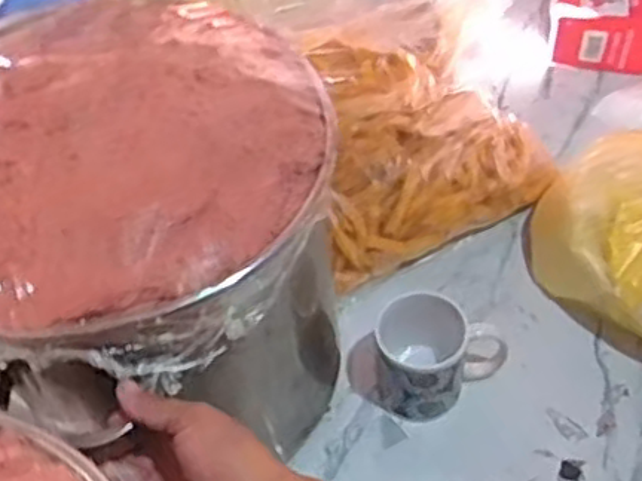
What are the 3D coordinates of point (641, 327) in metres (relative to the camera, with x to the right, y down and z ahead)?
(0.300, 0.081, 0.771)

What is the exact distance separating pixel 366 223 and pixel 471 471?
9.95 inches

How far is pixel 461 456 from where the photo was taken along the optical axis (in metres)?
0.744

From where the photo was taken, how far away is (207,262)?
0.514m

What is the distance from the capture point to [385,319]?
773 mm

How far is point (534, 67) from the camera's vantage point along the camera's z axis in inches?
42.26

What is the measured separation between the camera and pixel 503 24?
3.386ft

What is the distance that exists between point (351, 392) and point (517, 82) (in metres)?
0.482

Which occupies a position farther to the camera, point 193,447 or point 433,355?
point 433,355

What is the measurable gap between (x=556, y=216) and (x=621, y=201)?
63mm

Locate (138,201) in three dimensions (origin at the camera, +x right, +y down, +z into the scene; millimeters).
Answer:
(-102, -22, 513)

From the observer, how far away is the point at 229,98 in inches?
22.27

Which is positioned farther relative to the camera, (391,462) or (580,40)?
(580,40)

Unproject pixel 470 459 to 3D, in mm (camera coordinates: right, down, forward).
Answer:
(131, 194, 743)

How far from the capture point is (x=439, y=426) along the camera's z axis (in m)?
0.763

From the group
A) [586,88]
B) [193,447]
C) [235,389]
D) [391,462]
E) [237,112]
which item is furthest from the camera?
[586,88]

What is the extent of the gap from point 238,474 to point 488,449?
343 millimetres

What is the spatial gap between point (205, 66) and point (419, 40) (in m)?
0.427

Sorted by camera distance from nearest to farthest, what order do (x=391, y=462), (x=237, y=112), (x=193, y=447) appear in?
(x=193, y=447) < (x=237, y=112) < (x=391, y=462)

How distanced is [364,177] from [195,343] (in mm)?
332

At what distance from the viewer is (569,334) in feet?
2.695

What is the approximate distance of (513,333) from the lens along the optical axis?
81.4 centimetres

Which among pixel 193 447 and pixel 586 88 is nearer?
pixel 193 447
